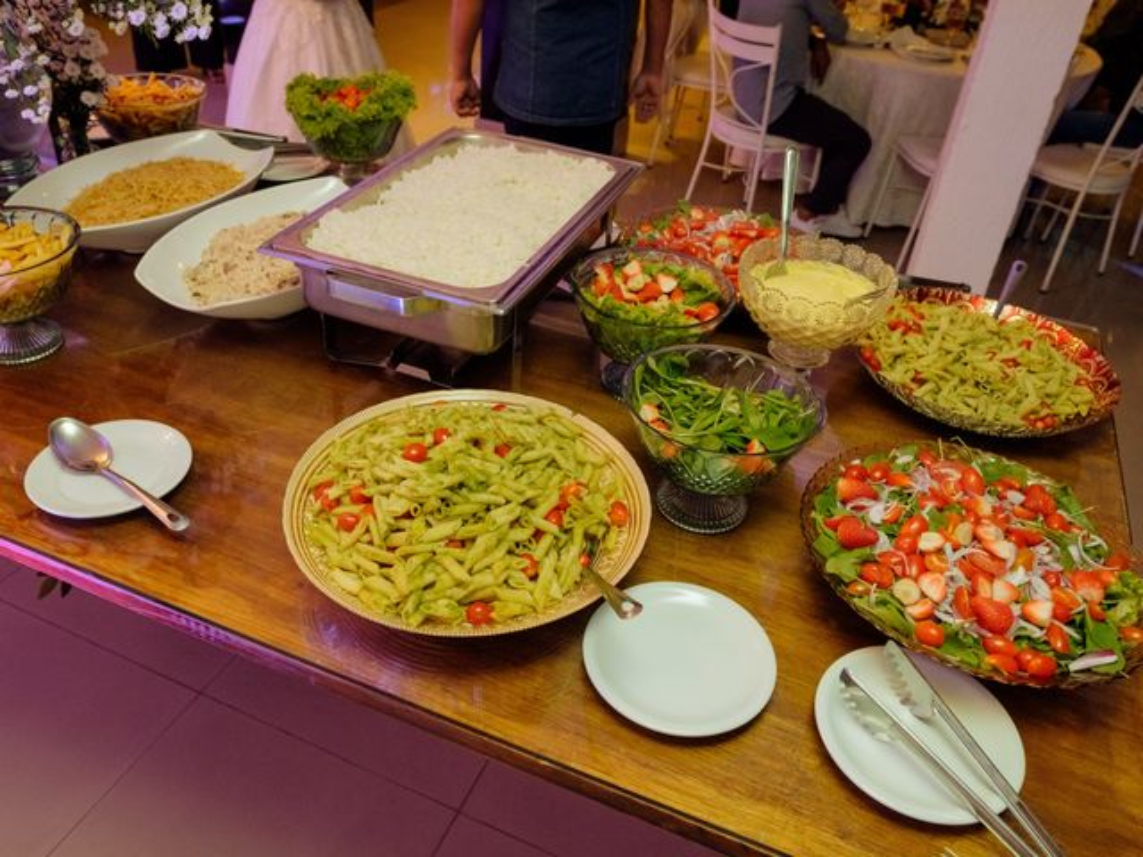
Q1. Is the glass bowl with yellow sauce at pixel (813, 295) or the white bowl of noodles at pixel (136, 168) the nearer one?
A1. glass bowl with yellow sauce

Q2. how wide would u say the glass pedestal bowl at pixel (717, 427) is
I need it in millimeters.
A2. 207

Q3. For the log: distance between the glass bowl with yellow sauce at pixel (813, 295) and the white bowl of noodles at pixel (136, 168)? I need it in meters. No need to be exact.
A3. 1.09

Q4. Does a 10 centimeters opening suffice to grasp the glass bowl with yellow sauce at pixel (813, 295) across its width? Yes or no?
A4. No

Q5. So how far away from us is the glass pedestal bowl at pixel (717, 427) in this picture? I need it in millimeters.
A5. 1260

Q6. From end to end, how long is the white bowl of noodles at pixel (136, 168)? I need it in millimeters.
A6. 406

